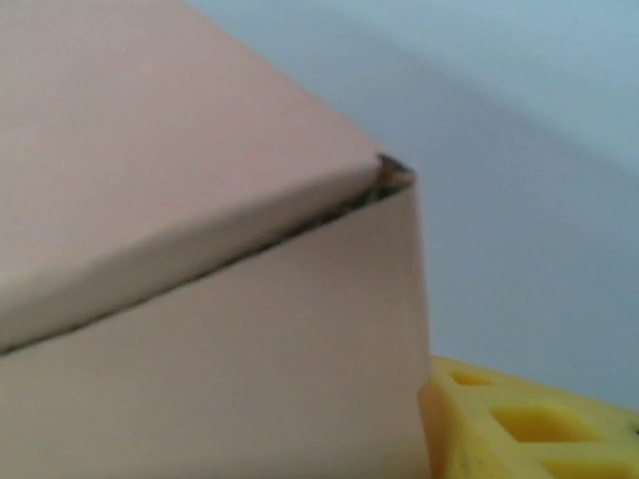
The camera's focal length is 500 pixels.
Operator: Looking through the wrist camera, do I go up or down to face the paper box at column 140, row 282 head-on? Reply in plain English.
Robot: Up.
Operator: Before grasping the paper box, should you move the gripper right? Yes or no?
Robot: No.
